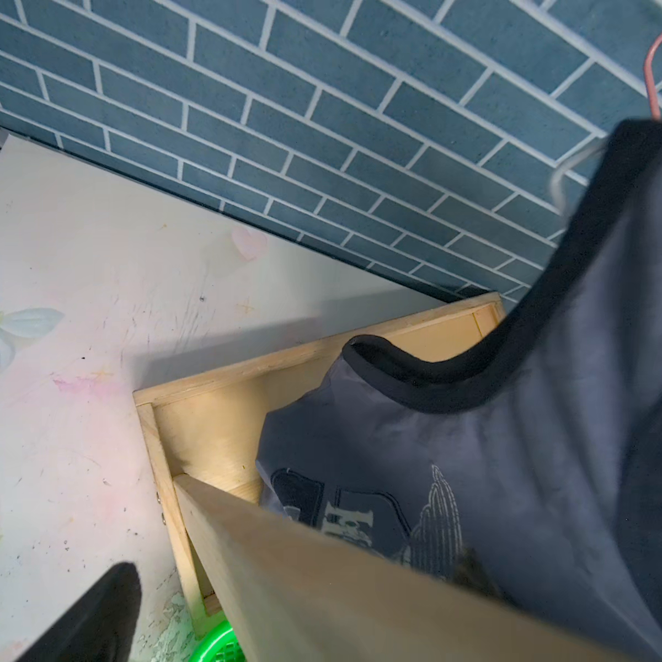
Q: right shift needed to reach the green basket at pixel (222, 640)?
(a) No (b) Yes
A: a
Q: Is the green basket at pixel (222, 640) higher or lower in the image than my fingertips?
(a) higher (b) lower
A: b
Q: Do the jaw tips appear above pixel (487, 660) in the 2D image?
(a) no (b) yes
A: b
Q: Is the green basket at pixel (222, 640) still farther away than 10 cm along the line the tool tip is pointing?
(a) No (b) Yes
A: b
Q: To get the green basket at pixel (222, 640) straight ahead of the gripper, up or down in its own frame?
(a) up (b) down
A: b
